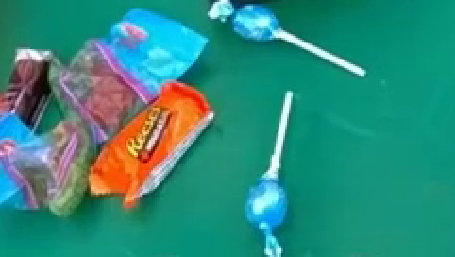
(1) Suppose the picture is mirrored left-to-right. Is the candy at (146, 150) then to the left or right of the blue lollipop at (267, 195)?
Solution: Right
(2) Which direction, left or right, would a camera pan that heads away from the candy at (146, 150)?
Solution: Right
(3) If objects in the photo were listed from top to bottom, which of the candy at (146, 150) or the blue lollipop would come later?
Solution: The blue lollipop
